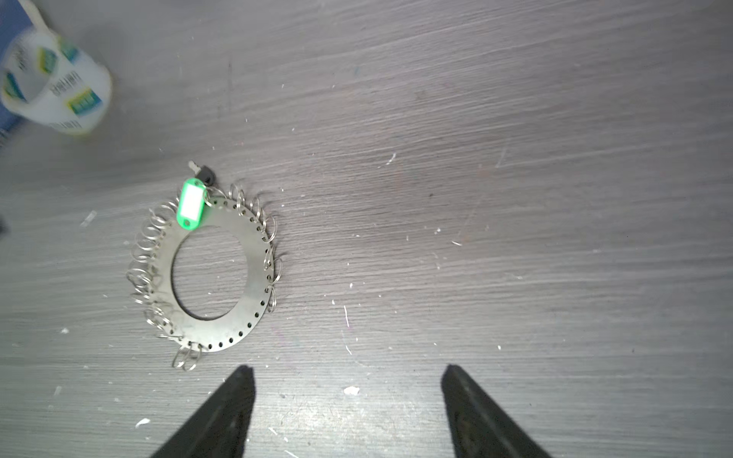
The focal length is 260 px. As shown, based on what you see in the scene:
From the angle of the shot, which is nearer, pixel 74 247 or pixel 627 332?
pixel 627 332

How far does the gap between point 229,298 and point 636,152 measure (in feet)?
1.18

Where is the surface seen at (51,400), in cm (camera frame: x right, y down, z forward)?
(-32.0, 16.9, 27.4)

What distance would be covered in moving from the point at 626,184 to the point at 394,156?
17.7 centimetres

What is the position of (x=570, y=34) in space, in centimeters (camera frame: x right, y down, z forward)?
(18.6, -15.6, 21.6)

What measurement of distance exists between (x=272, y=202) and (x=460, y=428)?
21.8cm

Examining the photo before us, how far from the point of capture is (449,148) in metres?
0.22

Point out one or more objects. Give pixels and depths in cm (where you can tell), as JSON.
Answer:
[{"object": "keys", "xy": [206, 176], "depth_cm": 26.4}, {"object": "clear tape roll", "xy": [55, 91]}]

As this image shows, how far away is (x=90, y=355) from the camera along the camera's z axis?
271 millimetres

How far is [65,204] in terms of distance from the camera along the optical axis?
300 millimetres

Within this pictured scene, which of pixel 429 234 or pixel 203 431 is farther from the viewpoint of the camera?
pixel 429 234

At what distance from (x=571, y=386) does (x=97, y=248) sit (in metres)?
0.46

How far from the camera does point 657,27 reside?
0.20 m

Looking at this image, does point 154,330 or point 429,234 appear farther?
point 154,330

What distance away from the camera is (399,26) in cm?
24.5

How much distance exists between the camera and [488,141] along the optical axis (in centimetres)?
21.8

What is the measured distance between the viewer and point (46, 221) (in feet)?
0.99

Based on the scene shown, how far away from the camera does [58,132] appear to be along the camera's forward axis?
0.31 metres
